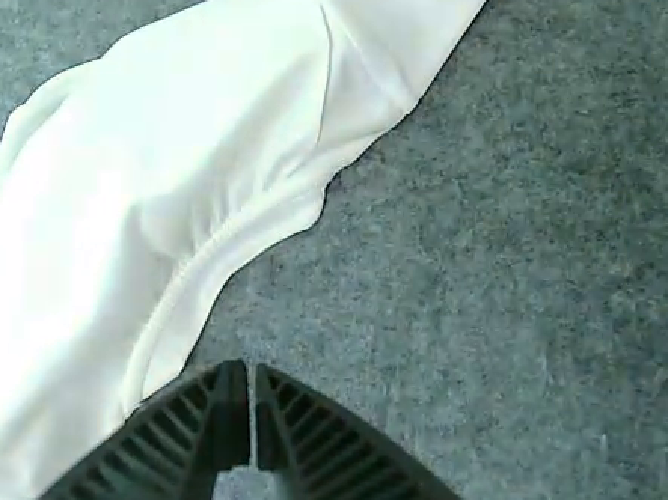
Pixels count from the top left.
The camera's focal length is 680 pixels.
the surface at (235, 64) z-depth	284 millimeters
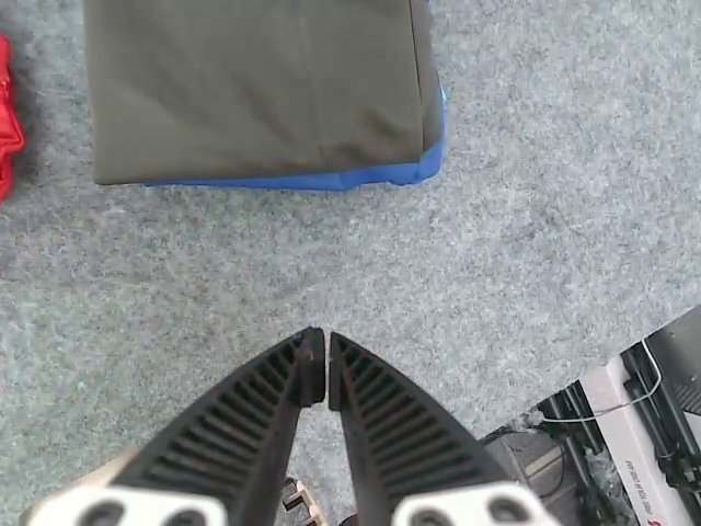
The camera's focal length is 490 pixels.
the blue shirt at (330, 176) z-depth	240 millimeters
